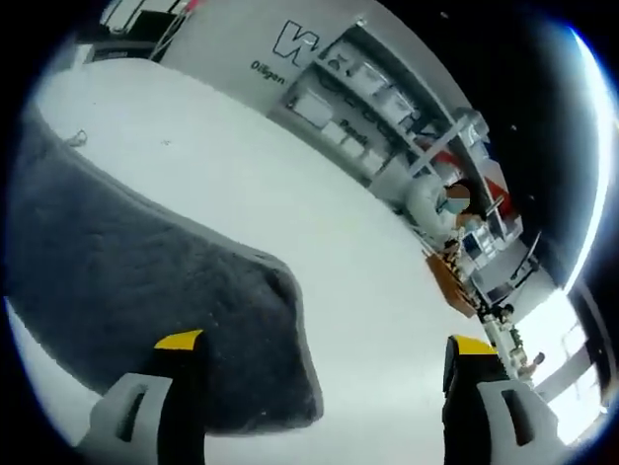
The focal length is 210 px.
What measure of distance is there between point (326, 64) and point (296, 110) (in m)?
0.574

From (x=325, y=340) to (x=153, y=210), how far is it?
0.728ft

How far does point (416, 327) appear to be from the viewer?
1.137 feet

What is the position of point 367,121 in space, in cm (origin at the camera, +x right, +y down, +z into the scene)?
(69.7, -137.3, 224.9)

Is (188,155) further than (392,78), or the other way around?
(392,78)

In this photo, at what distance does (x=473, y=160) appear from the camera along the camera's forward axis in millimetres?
1903

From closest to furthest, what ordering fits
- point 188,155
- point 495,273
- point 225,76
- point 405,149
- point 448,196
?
point 188,155, point 448,196, point 225,76, point 405,149, point 495,273

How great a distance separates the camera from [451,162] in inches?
98.03

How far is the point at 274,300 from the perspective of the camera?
186 mm

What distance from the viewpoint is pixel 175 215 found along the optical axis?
18.4 centimetres

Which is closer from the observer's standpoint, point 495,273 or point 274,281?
point 274,281

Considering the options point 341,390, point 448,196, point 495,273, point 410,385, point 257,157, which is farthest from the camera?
point 495,273

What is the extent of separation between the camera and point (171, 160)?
9.14 inches

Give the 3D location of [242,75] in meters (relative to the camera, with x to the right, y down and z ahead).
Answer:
(-0.795, -1.813, 1.814)

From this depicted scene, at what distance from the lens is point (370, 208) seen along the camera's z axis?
737mm

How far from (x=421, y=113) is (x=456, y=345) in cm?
293.8

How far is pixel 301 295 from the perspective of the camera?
0.707 ft

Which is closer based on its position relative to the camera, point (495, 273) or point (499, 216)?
point (499, 216)

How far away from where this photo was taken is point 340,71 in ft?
4.797

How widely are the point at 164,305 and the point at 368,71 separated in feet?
6.683

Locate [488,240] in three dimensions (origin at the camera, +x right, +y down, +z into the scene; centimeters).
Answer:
(319.8, 9.9, 274.1)

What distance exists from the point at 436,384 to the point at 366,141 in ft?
8.650

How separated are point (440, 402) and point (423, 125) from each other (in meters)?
2.930
